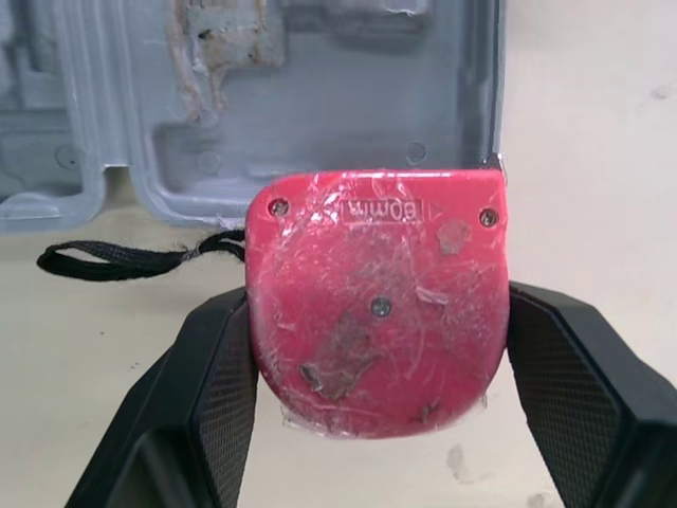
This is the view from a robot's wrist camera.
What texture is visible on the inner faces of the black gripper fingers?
The inner faces have a fine, grid-like texture.
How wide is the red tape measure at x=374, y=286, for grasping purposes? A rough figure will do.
2 in
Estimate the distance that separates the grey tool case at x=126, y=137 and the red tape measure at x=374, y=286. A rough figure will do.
4 in
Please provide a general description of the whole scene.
A black gripper holds a worn tape measure above a pale surface. Behind it lies part of an open plastic case, and a dark cord loop extends to the left.
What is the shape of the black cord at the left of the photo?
The cord forms a narrow, elongated loop.
